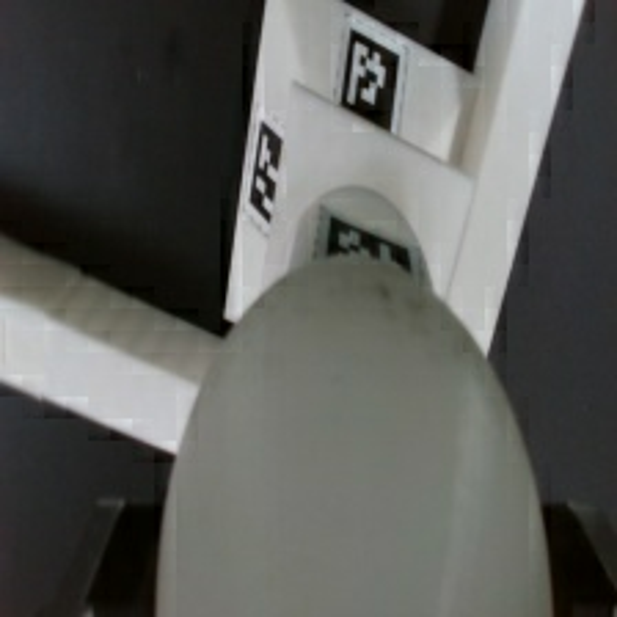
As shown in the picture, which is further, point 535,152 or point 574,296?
point 574,296

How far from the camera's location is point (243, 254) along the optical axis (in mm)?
188

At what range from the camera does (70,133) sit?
18.7 centimetres

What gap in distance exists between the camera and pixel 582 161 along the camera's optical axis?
19.0 cm

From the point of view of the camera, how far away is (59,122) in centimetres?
18.6

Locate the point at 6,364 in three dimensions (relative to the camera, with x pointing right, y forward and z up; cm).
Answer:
(-12.2, 17.4, -1.4)

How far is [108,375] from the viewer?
0.175 m

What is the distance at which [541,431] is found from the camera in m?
0.217

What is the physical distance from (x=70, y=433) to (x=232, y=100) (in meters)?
0.124

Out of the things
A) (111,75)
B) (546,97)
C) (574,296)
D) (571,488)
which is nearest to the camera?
(546,97)

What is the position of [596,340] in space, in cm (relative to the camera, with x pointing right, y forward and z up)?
(13.5, 20.8, -1.0)

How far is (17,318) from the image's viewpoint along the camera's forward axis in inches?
6.71

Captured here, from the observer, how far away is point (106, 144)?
0.188 m

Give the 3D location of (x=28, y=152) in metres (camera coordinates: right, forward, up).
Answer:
(-0.123, 0.188, 0.037)

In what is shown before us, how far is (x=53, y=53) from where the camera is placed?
18.0 cm

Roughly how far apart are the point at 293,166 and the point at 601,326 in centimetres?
16.4

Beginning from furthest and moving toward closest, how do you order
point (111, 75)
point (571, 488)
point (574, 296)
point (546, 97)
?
1. point (571, 488)
2. point (574, 296)
3. point (111, 75)
4. point (546, 97)

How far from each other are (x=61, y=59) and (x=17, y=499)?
13.1 centimetres

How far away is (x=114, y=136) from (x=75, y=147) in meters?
0.017

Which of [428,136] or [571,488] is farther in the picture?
[571,488]

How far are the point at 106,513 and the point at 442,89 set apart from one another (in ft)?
0.471

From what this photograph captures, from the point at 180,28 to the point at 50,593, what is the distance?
0.184 metres

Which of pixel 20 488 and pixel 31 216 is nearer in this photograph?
pixel 31 216
